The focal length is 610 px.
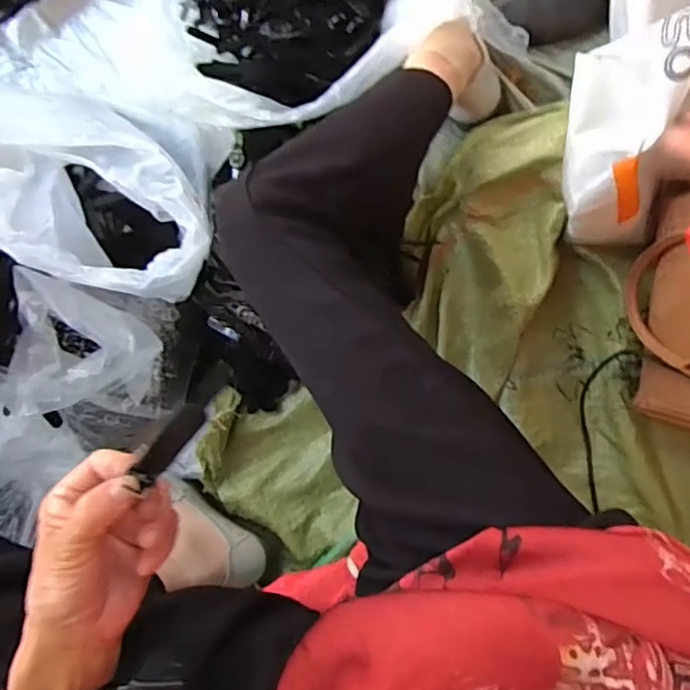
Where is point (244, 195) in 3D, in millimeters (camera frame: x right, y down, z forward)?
(-71, -106, 431)

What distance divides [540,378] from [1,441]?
2.256 feet

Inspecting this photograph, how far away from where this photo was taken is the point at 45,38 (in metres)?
0.802

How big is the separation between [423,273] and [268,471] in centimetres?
30.0

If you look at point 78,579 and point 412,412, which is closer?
point 78,579

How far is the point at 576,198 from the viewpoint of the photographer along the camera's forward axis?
56.1 centimetres

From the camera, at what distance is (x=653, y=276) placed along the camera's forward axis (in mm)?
616

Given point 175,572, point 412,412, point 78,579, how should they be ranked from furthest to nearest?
1. point 175,572
2. point 412,412
3. point 78,579

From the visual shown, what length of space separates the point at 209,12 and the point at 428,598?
2.266 feet

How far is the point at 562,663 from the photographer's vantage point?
29.9 cm

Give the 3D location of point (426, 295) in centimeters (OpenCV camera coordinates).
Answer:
(9.4, -5.7, 69.4)

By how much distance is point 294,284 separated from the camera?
43.1 cm

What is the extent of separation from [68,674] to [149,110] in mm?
639

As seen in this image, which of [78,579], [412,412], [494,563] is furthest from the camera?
[412,412]

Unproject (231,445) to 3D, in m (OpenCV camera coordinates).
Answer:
(-0.138, 0.122, 0.736)

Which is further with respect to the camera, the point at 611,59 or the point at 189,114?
the point at 189,114

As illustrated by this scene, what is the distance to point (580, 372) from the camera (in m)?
0.681

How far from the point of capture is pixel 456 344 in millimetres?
683

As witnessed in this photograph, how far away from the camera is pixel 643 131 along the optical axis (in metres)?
0.522

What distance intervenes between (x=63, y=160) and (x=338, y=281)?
0.467 m

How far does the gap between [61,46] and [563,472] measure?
2.723 ft

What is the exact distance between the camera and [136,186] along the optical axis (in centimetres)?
63.5

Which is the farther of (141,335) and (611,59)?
(141,335)
